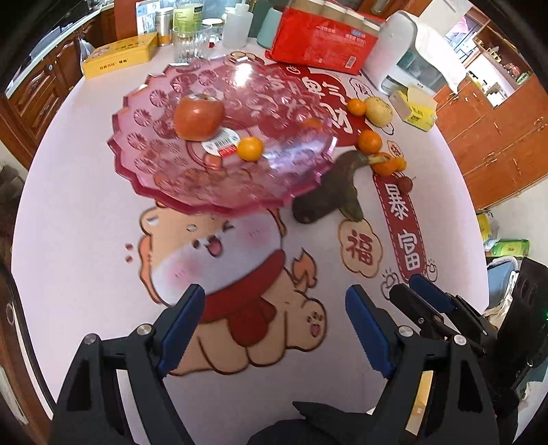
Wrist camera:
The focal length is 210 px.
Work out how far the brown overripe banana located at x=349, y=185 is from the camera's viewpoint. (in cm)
27.2

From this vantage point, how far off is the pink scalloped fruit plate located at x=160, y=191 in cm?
16.4

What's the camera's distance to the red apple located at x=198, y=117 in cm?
21.6

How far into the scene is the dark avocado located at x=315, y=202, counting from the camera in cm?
23.2

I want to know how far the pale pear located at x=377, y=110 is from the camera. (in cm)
34.6

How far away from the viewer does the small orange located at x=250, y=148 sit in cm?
24.9

